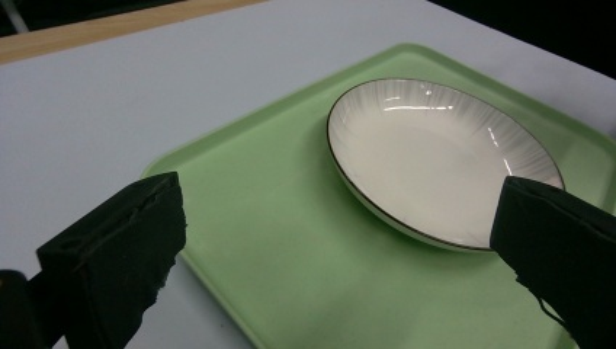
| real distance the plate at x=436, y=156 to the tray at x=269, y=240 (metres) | 0.164 |
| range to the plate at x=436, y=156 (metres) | 0.274 |
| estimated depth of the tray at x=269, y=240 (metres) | 0.204 |
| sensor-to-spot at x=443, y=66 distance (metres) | 0.396 |
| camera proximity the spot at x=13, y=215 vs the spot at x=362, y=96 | spot at x=13, y=215 |
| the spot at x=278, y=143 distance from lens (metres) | 0.265 |
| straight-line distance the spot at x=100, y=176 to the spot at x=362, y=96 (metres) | 0.216 |
